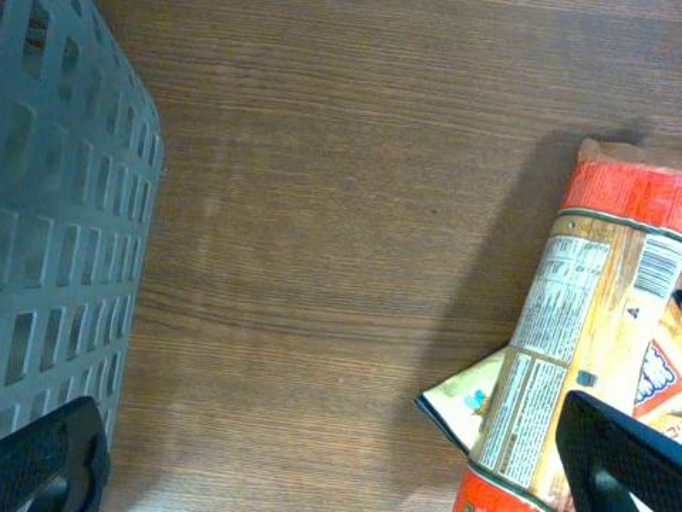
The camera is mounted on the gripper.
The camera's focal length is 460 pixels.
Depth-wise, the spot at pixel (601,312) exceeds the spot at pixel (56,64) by 10.0 cm.
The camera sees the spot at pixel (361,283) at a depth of 34.3 cm.
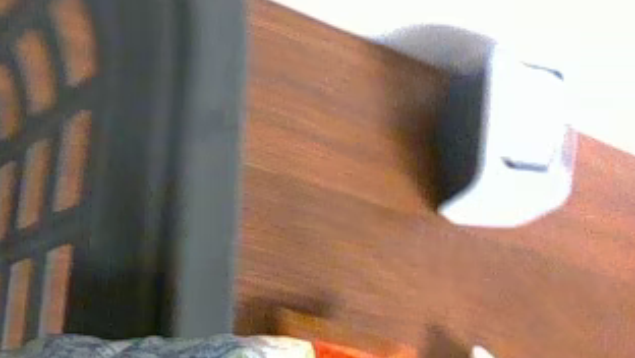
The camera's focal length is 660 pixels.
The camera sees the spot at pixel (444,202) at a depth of 57.4 cm.
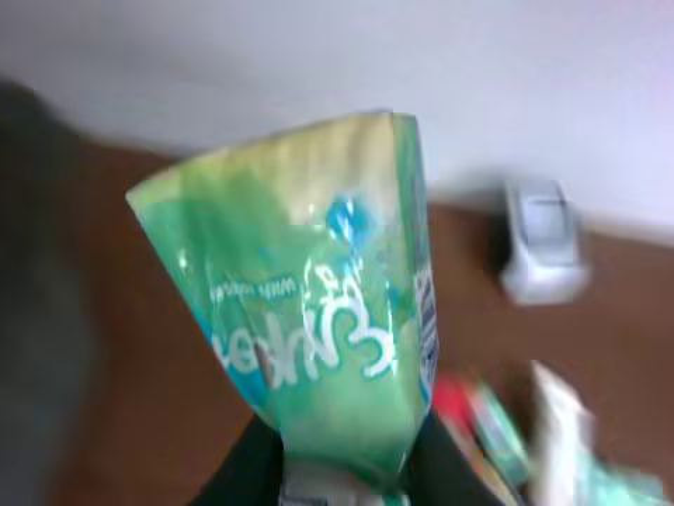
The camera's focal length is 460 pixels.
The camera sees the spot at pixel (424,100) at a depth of 50.9 cm.
